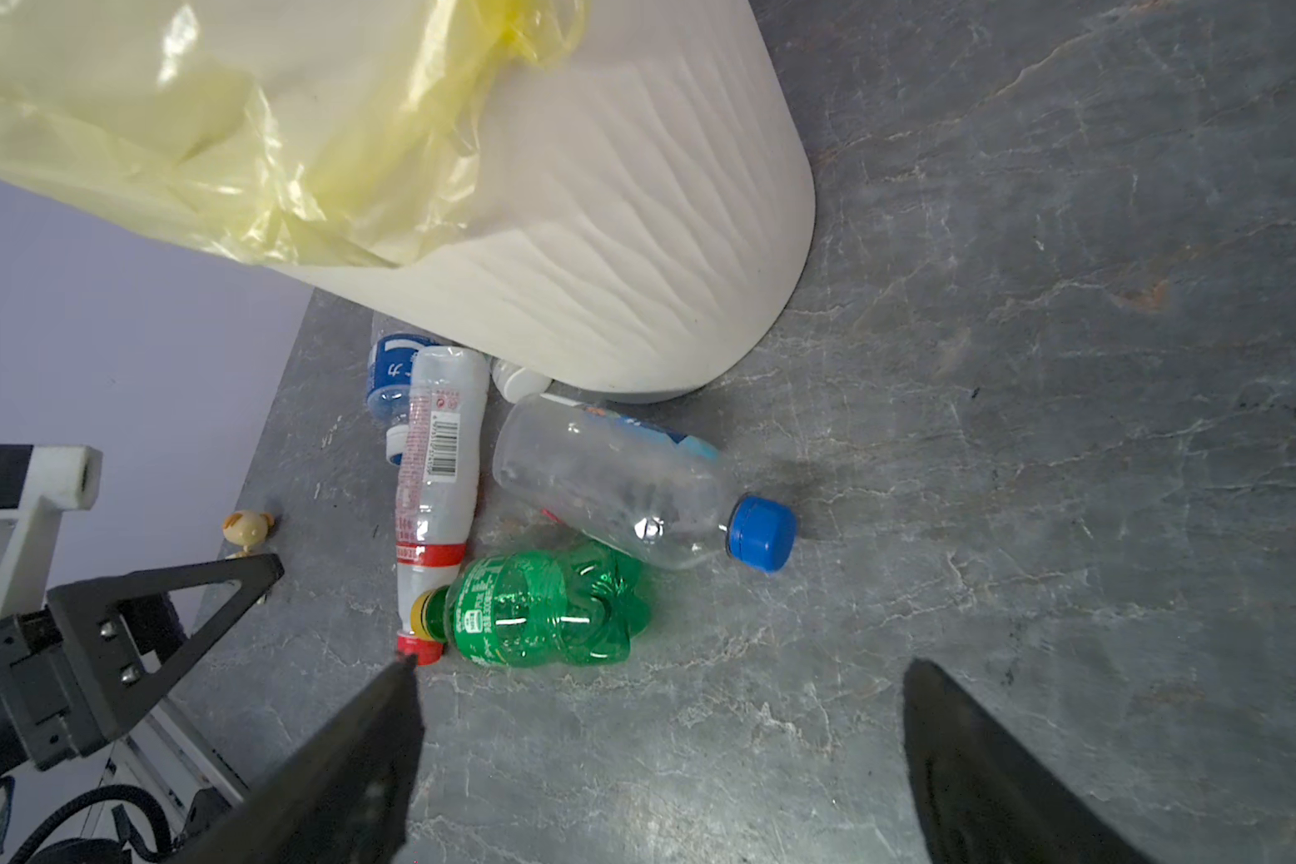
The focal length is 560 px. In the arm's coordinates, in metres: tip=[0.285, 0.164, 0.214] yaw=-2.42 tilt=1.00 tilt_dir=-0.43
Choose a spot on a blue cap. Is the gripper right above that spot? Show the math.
Blue cap: pixel (764, 522)
Going straight down, the gripper lands at: (893, 653)
Gap right in the image ≈ -0.039 m
Gap up in the image ≈ 0.053 m
Image right, in the arm's axes = (cos(yaw), sin(yaw)) = (cos(-2.42), sin(-2.42)) = (-0.751, -0.661)
Image up, in the arm's axes = (-sin(yaw), cos(yaw)) = (0.661, -0.751)
Move = gap right × image right + gap up × image up = -0.039 × (-0.751, -0.661) + 0.053 × (0.661, -0.751) = (0.064, -0.014) m
New position = tip + move = (0.285, 0.164) + (0.064, -0.014) = (0.349, 0.150) m
Distance to move = √(0.064² + (-0.014)²) = 0.066 m
Lined up (within 0.02 m)? 0.066 ≥ 0.02, so no
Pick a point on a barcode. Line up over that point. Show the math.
Barcode: pixel (443, 421)
Going straight down, the gripper lands at: (893, 653)
Gap right in the image ≈ -0.271 m
Gap up in the image ≈ 0.139 m
Image right, in the arm's axes = (cos(yaw), sin(yaw)) = (cos(-2.42), sin(-2.42)) = (-0.751, -0.661)
Image up, in the arm's axes = (-sin(yaw), cos(yaw)) = (0.661, -0.751)
Move = gap right × image right + gap up × image up = -0.271 × (-0.751, -0.661) + 0.139 × (0.661, -0.751) = (0.295, 0.075) m
New position = tip + move = (0.285, 0.164) + (0.295, 0.075) = (0.580, 0.239) m
Distance to move = √(0.295² + 0.075²) = 0.304 m
Already lined up (within 0.02 m)? 0.304 ≥ 0.02, so no
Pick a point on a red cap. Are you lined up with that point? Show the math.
Red cap: pixel (431, 653)
Going straight down, the gripper lands at: (893, 653)
Gap right in the image ≈ -0.298 m
Gap up in the image ≈ -0.003 m
Image right, in the arm's axes = (cos(yaw), sin(yaw)) = (cos(-2.42), sin(-2.42)) = (-0.751, -0.661)
Image up, in the arm's axes = (-sin(yaw), cos(yaw)) = (0.661, -0.751)
Move = gap right × image right + gap up × image up = -0.298 × (-0.751, -0.661) + (-0.003) × (0.661, -0.751) = (0.222, 0.199) m
New position = tip + move = (0.285, 0.164) + (0.222, 0.199) = (0.507, 0.363) m
Distance to move = √(0.222² + 0.199²) = 0.298 m
Lined up (within 0.02 m)? 0.298 ≥ 0.02, so no
